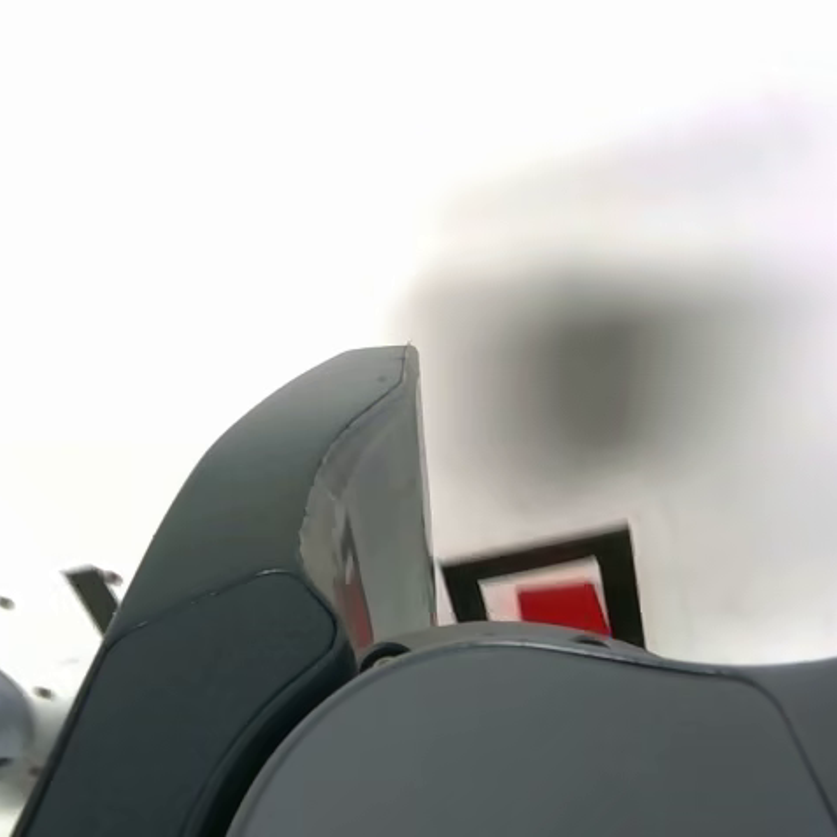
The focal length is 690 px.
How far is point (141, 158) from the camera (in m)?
0.268
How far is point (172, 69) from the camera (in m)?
0.254
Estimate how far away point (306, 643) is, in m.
0.067
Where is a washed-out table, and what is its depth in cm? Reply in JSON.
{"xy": [118, 258], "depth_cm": 28.5}
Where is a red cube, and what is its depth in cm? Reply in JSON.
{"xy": [562, 606], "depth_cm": 36.1}
